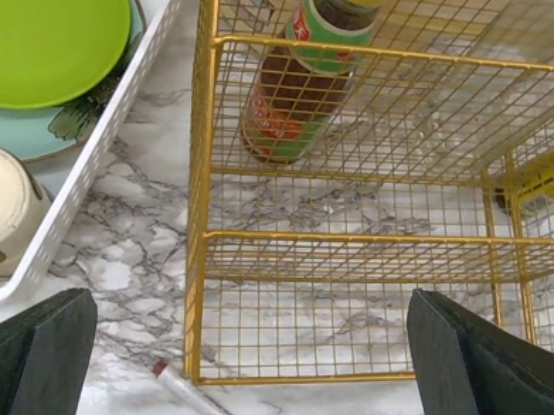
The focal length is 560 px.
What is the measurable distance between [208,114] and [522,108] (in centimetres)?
19.7

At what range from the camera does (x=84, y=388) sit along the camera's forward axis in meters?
0.376

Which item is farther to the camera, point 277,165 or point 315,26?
point 277,165

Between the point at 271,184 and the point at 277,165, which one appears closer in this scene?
the point at 277,165

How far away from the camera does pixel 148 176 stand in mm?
427

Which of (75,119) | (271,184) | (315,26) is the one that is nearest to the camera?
(315,26)

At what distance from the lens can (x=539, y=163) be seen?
41.9 cm

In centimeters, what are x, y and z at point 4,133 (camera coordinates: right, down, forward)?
(-19.5, -5.3, 39.9)

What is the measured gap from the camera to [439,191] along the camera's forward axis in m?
0.472

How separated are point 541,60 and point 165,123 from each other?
0.271 meters

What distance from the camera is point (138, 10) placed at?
0.429 meters

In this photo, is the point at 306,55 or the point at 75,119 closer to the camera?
the point at 306,55

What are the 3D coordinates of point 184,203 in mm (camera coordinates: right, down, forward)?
(-71, -3, 427)

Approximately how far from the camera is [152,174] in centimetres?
42.8

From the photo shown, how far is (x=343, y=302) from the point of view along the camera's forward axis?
42.9 centimetres

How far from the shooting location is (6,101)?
15.58 inches

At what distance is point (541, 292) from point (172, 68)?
0.360 m

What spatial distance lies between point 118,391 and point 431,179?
0.298 metres

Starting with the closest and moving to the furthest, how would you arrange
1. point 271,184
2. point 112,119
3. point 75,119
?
1. point 112,119
2. point 75,119
3. point 271,184

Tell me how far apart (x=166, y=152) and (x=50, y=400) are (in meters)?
0.331

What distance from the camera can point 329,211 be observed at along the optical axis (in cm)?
44.8

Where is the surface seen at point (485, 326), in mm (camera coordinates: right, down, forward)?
(42, 24, 110)
